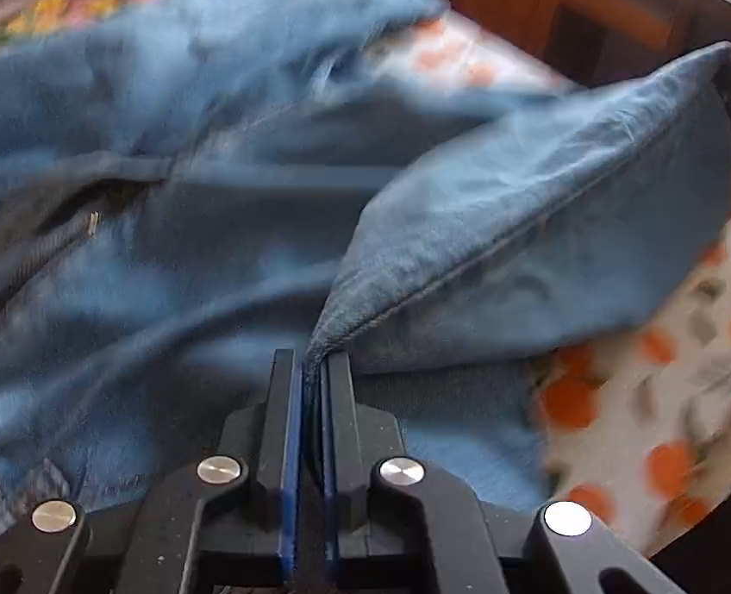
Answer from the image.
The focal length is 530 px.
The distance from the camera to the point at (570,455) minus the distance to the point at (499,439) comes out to 2.6 cm.
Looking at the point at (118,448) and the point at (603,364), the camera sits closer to the point at (118,448).
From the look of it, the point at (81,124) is 24.9 cm from the camera.
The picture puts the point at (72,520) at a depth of 6.3 cm.
